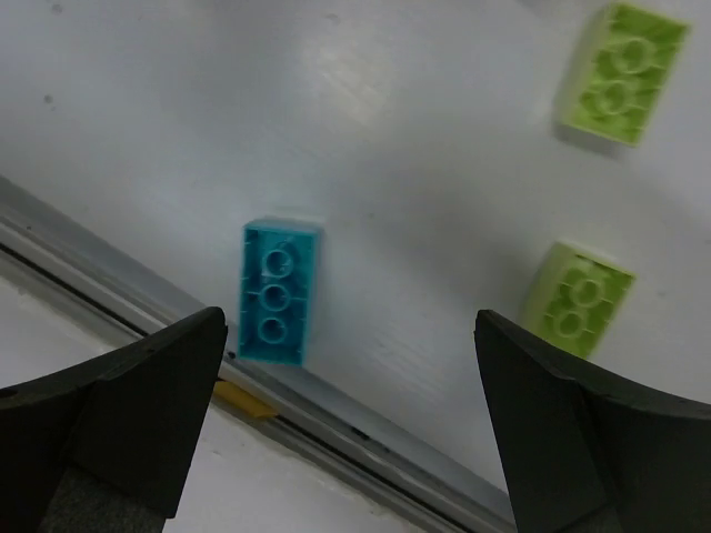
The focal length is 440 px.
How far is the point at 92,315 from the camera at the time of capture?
0.741 ft

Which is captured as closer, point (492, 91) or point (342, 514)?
point (492, 91)

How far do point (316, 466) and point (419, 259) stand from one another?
0.128 metres

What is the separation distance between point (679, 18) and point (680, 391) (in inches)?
7.03

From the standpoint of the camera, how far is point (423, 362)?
22.7 centimetres

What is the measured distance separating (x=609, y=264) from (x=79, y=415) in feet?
0.676

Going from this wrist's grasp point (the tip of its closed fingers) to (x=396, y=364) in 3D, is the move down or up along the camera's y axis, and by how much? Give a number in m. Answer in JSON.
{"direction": "down", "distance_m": 0.034}

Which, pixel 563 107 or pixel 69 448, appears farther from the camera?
pixel 563 107

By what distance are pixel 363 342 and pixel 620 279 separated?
12.7cm

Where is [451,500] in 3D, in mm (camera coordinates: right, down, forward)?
(49, 135, 246)

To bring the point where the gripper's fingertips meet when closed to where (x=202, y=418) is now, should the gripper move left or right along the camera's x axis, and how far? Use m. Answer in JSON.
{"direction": "left", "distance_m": 0.044}

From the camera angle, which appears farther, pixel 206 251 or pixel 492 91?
pixel 206 251

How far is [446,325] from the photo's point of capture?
221mm

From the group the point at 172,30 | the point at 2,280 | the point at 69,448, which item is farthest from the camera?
the point at 2,280

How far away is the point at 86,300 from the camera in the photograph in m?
0.226

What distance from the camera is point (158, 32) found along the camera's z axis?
194 millimetres

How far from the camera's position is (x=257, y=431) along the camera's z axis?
23.4 cm

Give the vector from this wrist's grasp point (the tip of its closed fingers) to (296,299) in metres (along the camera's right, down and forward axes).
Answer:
(-0.026, -0.002, 0.053)

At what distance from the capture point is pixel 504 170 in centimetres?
20.2

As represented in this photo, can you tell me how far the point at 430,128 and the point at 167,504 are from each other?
0.172 m

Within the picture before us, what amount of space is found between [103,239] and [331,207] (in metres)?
0.117

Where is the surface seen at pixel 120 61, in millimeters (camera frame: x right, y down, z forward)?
(-112, -92, 197)

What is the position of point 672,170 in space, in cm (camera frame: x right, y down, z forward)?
(14.1, -4.3, 19.8)

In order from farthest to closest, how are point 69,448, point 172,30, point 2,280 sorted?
point 2,280 > point 172,30 > point 69,448

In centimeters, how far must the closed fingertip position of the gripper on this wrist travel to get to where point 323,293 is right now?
7.3

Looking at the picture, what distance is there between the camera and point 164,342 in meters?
0.110

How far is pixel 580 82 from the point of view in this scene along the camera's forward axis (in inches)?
6.89
